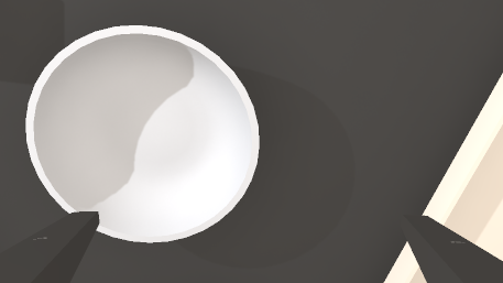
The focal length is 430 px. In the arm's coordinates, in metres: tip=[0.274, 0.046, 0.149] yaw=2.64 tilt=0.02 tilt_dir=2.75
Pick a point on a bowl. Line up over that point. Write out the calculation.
Bowl: at (142, 132)
Spot straight below the gripper: (248, 134)
Error right in the picture ≈ -0.047 m
Error up in the picture ≈ -0.005 m
Picture right, in the arm's axes = (cos(yaw), sin(yaw)) = (cos(2.64), sin(2.64)) = (-0.877, 0.481)
Picture up, in the arm's axes = (-sin(yaw), cos(yaw)) = (-0.481, -0.877)
Move = error right × picture right + error up × picture up = -0.047 × (-0.877, 0.481) + (-0.005) × (-0.481, -0.877) = (0.044, -0.018) m
Target = tip + move = (0.274, 0.046) + (0.044, -0.018) = (0.318, 0.028) m
Distance to move = √(0.044² + (-0.018)²) = 0.048 m
Already lined up (within 0.02 m)? 0.048 ≥ 0.02, so no
